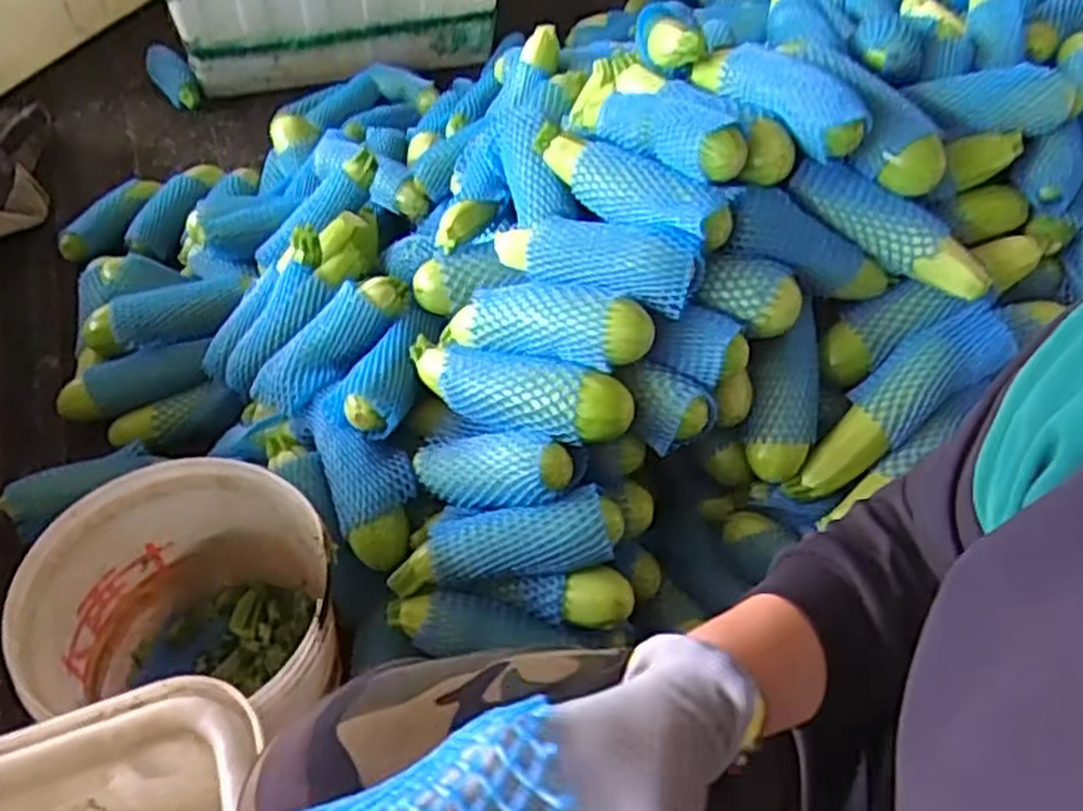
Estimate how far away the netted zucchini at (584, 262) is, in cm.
80.5
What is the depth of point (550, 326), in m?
0.764
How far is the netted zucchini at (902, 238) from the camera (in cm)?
85.1
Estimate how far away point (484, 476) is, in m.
0.771
